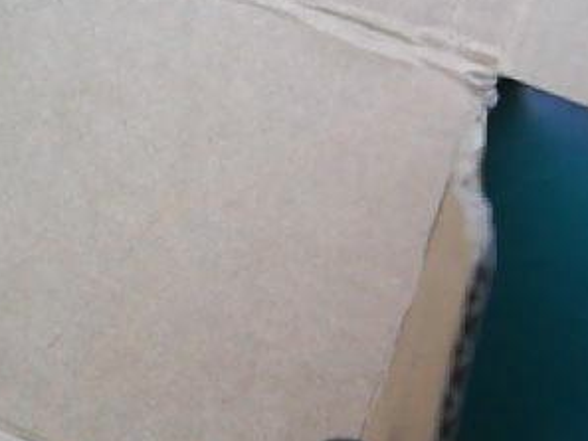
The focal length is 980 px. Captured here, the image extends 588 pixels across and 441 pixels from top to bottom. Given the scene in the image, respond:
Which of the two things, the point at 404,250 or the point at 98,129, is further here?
the point at 98,129

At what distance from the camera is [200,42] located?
0.620 feet

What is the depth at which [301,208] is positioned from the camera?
0.597 ft

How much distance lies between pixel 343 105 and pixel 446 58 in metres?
0.021

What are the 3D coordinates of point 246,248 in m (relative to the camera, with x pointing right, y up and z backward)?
(-0.009, -0.005, -0.188)

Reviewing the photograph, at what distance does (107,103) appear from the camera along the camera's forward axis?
19.9cm

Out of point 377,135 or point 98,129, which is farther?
point 98,129

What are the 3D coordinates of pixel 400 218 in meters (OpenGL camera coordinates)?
(0.019, 0.000, -0.173)

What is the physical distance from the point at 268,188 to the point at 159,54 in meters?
0.034

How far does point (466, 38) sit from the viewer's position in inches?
6.51

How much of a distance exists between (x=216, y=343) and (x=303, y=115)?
4.8 centimetres

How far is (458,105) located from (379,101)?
1.5cm

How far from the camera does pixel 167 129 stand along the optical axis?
0.194m

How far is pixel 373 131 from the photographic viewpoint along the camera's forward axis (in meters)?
0.175

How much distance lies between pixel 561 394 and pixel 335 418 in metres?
0.044

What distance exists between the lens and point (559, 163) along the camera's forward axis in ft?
0.520

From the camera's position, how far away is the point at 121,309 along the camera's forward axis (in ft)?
0.662

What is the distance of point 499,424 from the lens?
16.6 cm

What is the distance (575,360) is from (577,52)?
0.167 feet

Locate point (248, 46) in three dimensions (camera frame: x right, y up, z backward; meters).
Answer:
(-0.008, 0.032, -0.184)
